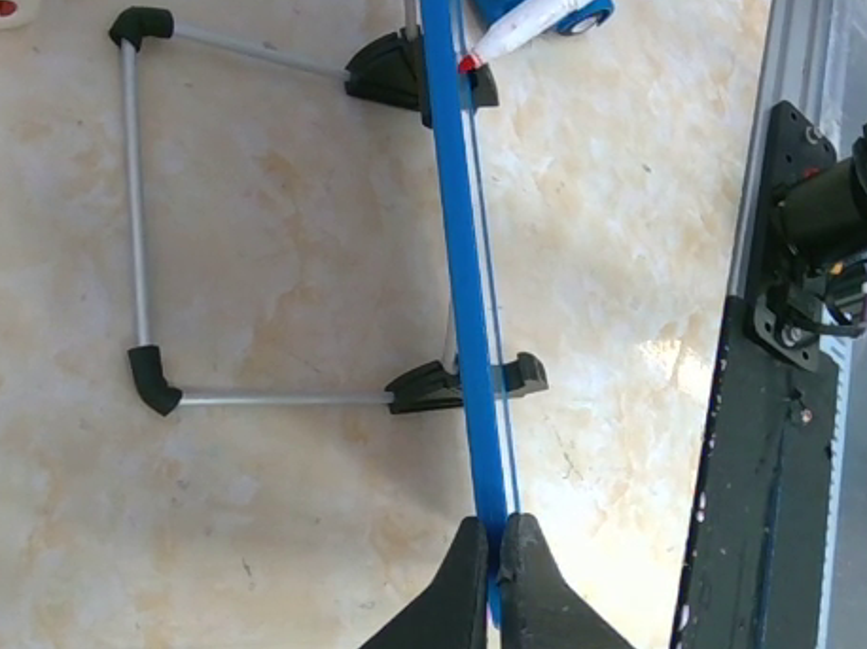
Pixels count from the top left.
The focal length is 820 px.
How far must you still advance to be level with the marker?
around 131 mm

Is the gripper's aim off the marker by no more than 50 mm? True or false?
true

